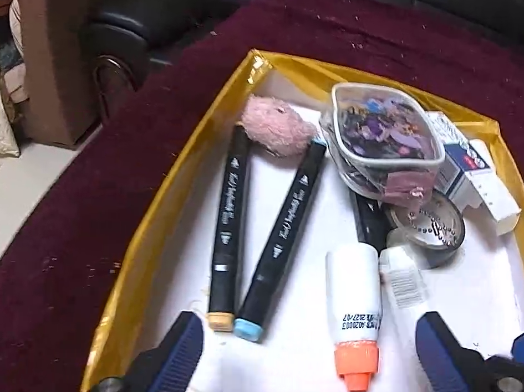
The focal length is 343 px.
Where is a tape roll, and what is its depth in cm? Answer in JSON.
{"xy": [427, 232], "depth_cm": 19.5}
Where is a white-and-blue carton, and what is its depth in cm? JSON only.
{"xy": [476, 174], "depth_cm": 21.4}
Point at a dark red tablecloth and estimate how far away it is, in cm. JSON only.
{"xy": [51, 274], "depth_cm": 14.6}
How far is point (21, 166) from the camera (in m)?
1.055
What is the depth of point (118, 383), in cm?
7.1
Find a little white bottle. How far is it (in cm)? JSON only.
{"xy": [353, 294], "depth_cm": 15.3}
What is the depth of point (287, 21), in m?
0.400
